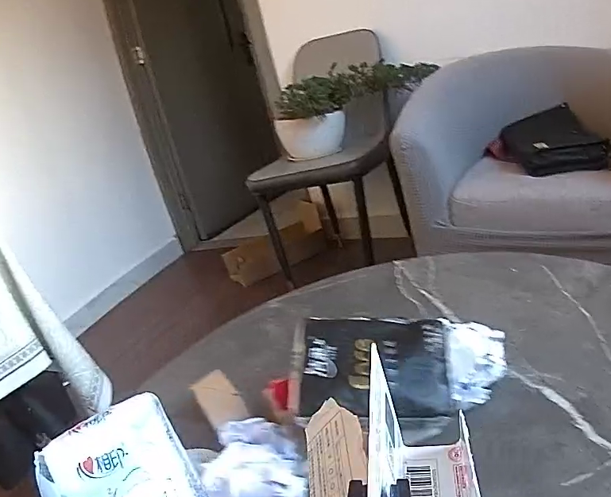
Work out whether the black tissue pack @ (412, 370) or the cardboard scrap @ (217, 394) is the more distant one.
cardboard scrap
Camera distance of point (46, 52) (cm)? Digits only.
193.9
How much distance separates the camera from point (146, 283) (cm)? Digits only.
237.2
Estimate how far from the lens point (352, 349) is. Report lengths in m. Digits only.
0.225
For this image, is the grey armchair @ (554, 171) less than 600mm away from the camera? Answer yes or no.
No.
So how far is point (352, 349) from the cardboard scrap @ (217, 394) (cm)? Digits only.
9.5
